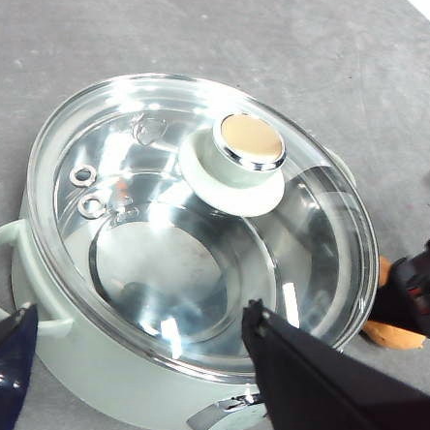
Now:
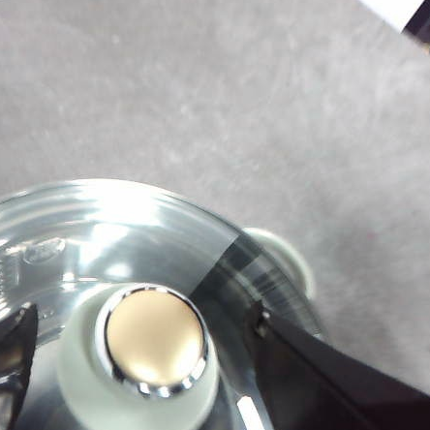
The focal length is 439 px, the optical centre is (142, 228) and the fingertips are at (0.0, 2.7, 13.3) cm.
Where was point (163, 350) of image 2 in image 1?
[259, 146]
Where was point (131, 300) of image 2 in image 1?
[237, 118]
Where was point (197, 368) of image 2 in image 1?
[280, 159]
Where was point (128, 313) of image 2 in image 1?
[235, 123]
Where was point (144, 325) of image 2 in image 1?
[246, 132]
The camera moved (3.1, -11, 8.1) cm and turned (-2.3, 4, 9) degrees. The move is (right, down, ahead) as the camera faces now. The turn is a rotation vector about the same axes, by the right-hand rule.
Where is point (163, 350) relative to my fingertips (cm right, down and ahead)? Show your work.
In image 1: (259, 146)
Lens distortion: small
With the camera's turn undone = (259, 146) rotated by (2.3, -4, -9) degrees = (212, 114)
Disparity in y = 114 - 350 = -236 px
Pixels from centre = 114 - 228 = -114 px
Depth = (focal length · move down - pixels from centre · move ahead) / disparity = (439 · (-11) - (-114) · 8.1) / (-236) = (-4829 - (-923.4)) / (-236) = -3905.6 / (-236) = 16.5 cm
Right of the camera = (x - centre x) · depth / focal length = (163 - 142) · 16.5 / 439 = 0.8 cm
Down from the camera = (y - centre y) · depth / focal length = (350 - 228) · 16.5 / 439 = 4.6 cm
From the fingertips = (right, down, depth) - fingertips = (0.8, 4.6, 16.5) - (0.0, 2.7, 13.3) = (0.8, 1.9, 3.2) cm
Between the fingers? no
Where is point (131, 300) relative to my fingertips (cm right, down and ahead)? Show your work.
In image 1: (237, 118)
Lens distortion: small
With the camera's turn undone = (237, 118) rotated by (2.3, -4, -9) degrees = (187, 89)
Disparity in y = 89 - 300 = -211 px
Pixels from centre = 89 - 228 = -139 px
Depth = (focal length · move down - pixels from centre · move ahead) / disparity = (439 · (-11) - (-139) · 8.1) / (-211) = (-4829 - (-1125.9)) / (-211) = -3703.1 / (-211) = 17.6 cm
Right of the camera = (x - centre x) · depth / focal length = (131 - 142) · 17.6 / 439 = -0.4 cm
Down from the camera = (y - centre y) · depth / focal length = (300 - 228) · 17.6 / 439 = 2.9 cm
From the fingertips = (right, down, depth) - fingertips = (-0.4, 2.9, 17.6) - (0.0, 2.7, 13.3) = (-0.4, 0.2, 4.3) cm
Between the fingers? no
